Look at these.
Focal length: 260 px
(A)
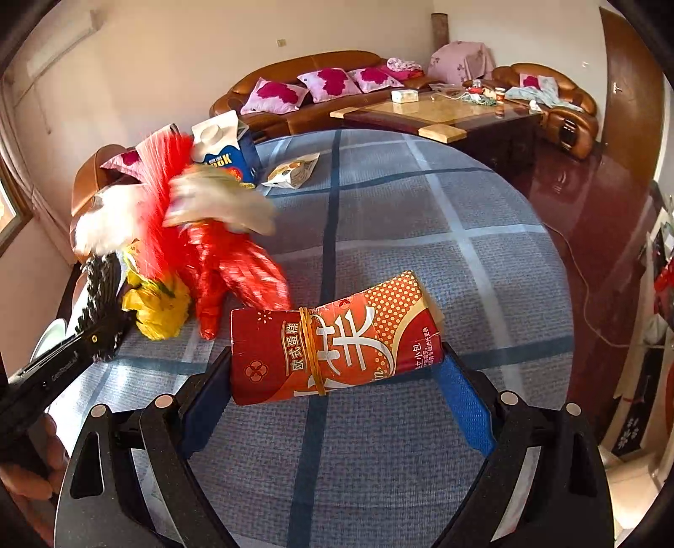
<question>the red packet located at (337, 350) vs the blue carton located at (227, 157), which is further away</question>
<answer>The blue carton.</answer>
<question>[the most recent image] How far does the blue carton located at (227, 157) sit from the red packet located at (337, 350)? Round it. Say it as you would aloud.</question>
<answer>Thirty centimetres.</answer>
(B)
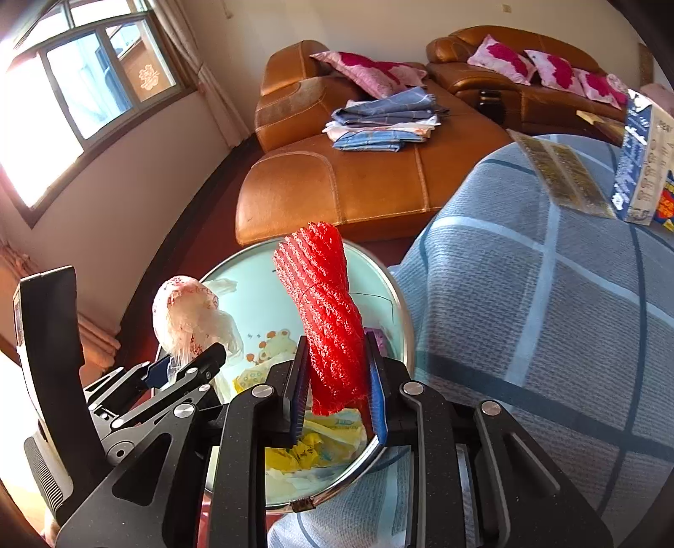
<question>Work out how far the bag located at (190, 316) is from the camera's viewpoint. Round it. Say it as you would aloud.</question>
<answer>Seventeen centimetres.</answer>
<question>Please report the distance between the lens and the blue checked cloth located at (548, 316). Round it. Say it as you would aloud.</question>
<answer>Eleven centimetres.</answer>
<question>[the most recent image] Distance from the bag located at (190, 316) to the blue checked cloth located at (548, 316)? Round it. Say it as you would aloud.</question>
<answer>Twenty-three centimetres.</answer>
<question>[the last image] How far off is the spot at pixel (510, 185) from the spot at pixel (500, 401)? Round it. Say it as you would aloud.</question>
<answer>Eighteen centimetres.</answer>
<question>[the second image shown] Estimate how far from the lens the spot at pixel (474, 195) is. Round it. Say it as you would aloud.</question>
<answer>Eighteen centimetres.</answer>
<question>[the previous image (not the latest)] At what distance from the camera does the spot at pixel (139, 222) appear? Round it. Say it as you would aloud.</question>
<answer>Fifteen centimetres.</answer>
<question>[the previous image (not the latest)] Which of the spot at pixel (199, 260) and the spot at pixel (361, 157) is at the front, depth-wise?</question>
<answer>The spot at pixel (199, 260).</answer>
